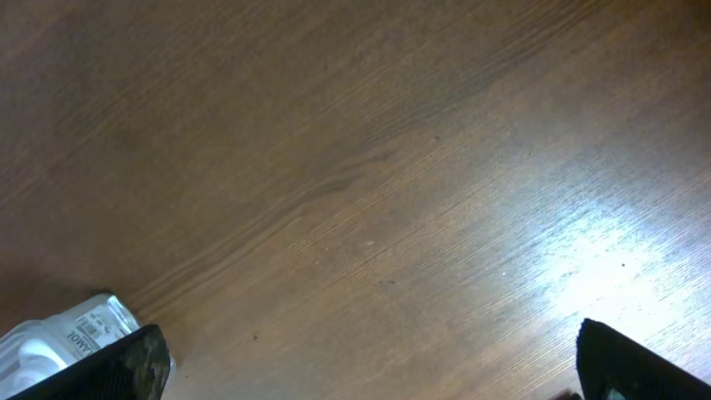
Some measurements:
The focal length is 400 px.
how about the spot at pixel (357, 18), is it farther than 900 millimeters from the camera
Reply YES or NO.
NO
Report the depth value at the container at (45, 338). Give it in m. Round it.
0.30 meters
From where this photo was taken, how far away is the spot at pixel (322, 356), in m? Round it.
0.41 meters
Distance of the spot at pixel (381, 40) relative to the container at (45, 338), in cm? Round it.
37 centimeters
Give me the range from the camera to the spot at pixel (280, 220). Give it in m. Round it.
0.38 meters
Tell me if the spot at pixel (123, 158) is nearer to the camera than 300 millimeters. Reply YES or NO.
NO
